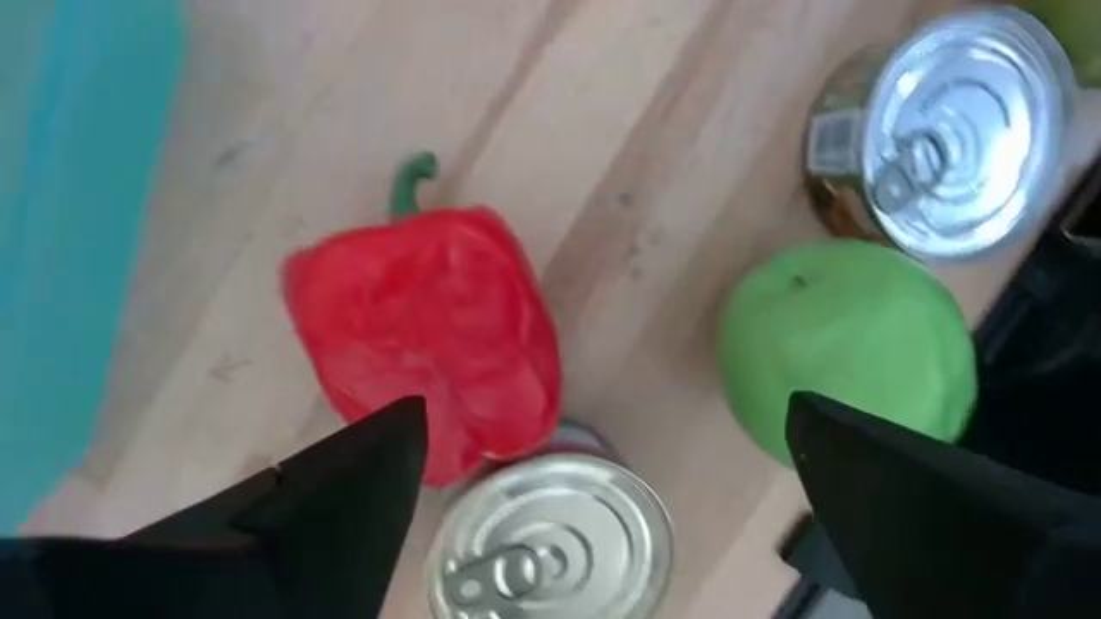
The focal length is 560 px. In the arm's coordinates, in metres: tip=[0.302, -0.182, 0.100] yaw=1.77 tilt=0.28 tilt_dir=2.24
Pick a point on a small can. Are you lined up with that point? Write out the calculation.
Small can: pixel (551, 542)
Spot straight below the gripper: (551, 350)
Offset right in the image ≈ 0.004 m
Offset up in the image ≈ -0.071 m
Image right, in the arm's axes = (cos(yaw), sin(yaw)) = (cos(1.77), sin(1.77)) = (-0.198, 0.980)
Image up, in the arm's axes = (-sin(yaw), cos(yaw)) = (-0.980, -0.198)
Move = offset right × image right + offset up × image up = 0.004 × (-0.198, 0.980) + (-0.071) × (-0.980, -0.198) = (0.069, 0.018) m
Target = tip + move = (0.302, -0.182) + (0.069, 0.018) = (0.371, -0.164) m
Distance to move = √(0.069² + 0.018²) = 0.071 m
Lined up (within 0.02 m)? 0.071 ≥ 0.02, so no
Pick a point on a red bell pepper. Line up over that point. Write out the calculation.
Red bell pepper: pixel (430, 336)
Spot straight below the gripper: (551, 350)
Offset right in the image ≈ -0.031 m
Offset up in the image ≈ 0.007 m
Image right, in the arm's axes = (cos(yaw), sin(yaw)) = (cos(1.77), sin(1.77)) = (-0.198, 0.980)
Image up, in the arm's axes = (-sin(yaw), cos(yaw)) = (-0.980, -0.198)
Move = offset right × image right + offset up × image up = -0.031 × (-0.198, 0.980) + 0.007 × (-0.980, -0.198) = (-0.001, -0.032) m
Target = tip + move = (0.302, -0.182) + (-0.001, -0.032) = (0.301, -0.214) m
Distance to move = √((-0.001)² + (-0.032)²) = 0.032 m
Already lined up (within 0.02 m)? 0.032 ≥ 0.02, so no
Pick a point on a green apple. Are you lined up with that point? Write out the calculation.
Green apple: pixel (845, 351)
Spot straight below the gripper: (551, 350)
Offset right in the image ≈ 0.086 m
Offset up in the image ≈ -0.003 m
Image right, in the arm's axes = (cos(yaw), sin(yaw)) = (cos(1.77), sin(1.77)) = (-0.198, 0.980)
Image up, in the arm's axes = (-sin(yaw), cos(yaw)) = (-0.980, -0.198)
Move = offset right × image right + offset up × image up = 0.086 × (-0.198, 0.980) + (-0.003) × (-0.980, -0.198) = (-0.014, 0.085) m
Target = tip + move = (0.302, -0.182) + (-0.014, 0.085) = (0.288, -0.097) m
Distance to move = √((-0.014)² + 0.085²) = 0.086 m
Lined up (within 0.02 m)? 0.086 ≥ 0.02, so no
